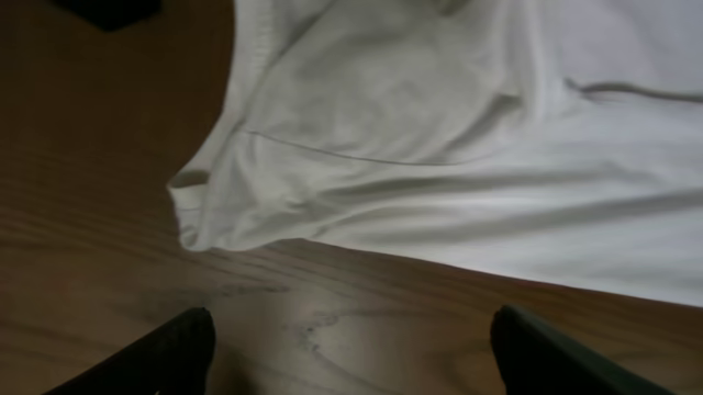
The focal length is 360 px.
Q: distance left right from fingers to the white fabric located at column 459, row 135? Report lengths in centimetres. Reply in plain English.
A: I need to move sideways to line up with the white fabric located at column 459, row 135, and the move is 6.9 cm right.
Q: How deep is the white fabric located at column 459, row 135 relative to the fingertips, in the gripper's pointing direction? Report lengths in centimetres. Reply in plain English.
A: Counting only the direction the gripper points, the white fabric located at column 459, row 135 is ahead of the jaw tips by 15.7 cm.
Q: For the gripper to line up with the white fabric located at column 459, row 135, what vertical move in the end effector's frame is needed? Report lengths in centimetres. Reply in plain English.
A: In the wrist camera image, the vertical offset of the white fabric located at column 459, row 135 from the gripper's pointing line is 0.6 cm up.
